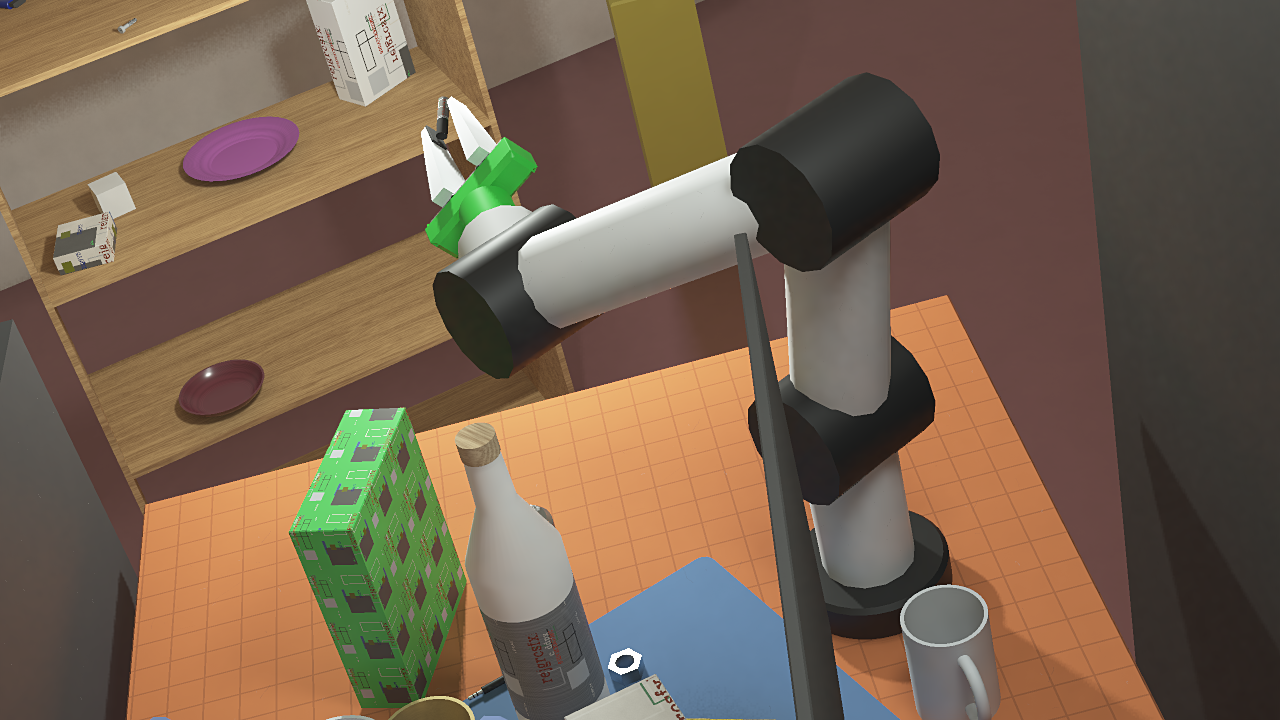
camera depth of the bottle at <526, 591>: 149 cm
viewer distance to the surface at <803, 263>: 139 cm
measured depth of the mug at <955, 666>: 149 cm
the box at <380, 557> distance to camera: 161 cm
